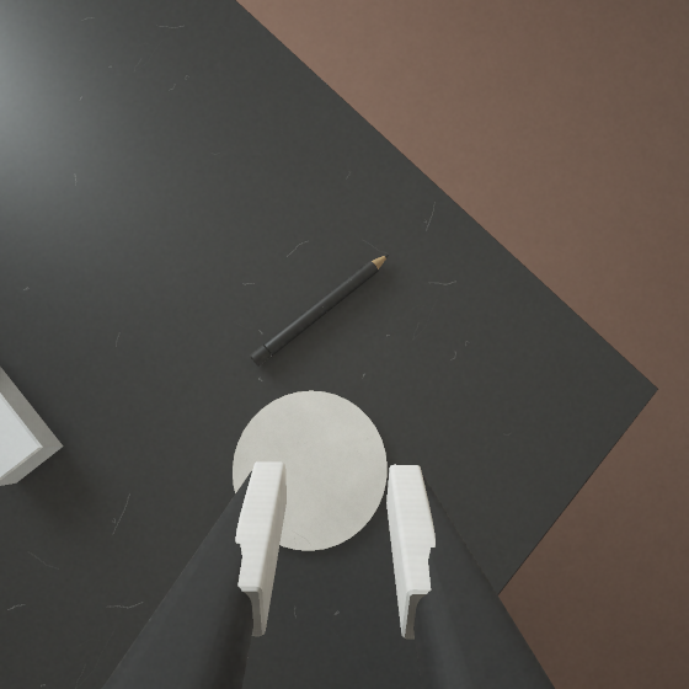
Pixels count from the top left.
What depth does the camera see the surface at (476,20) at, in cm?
126.1

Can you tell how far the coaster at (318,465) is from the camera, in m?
0.299

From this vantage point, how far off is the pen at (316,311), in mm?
314

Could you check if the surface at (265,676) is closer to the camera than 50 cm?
yes

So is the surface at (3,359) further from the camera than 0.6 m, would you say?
no

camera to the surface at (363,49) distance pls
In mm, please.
1207

